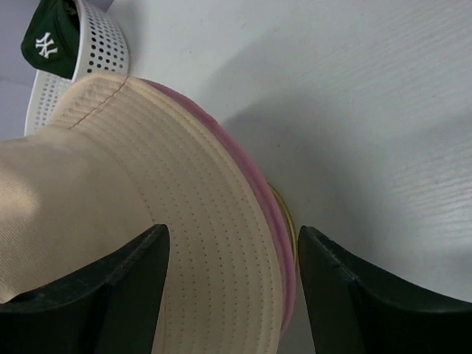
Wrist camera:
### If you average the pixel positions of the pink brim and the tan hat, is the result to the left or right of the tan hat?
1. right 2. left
1

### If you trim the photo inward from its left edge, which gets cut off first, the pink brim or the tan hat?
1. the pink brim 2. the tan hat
2

